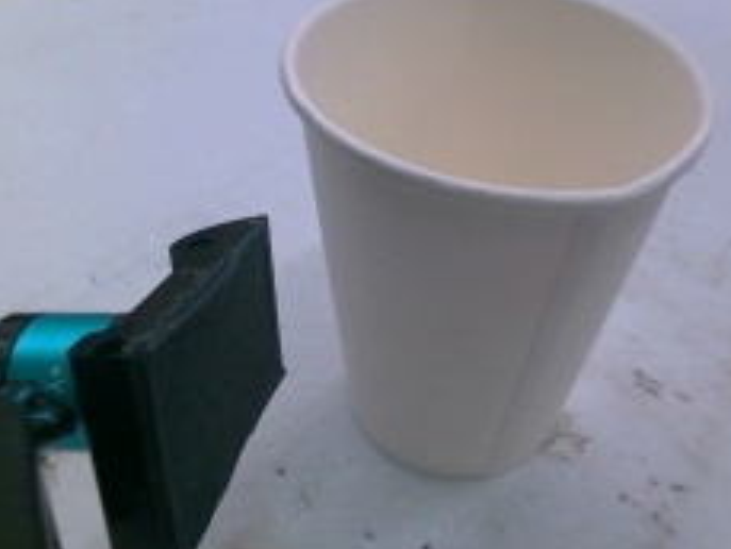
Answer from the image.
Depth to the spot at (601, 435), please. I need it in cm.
16.7
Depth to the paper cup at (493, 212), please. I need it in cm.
9.2
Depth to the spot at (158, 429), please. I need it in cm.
7.4
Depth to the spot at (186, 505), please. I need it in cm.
8.1
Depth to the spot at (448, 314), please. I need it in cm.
11.4
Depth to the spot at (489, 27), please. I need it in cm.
14.2
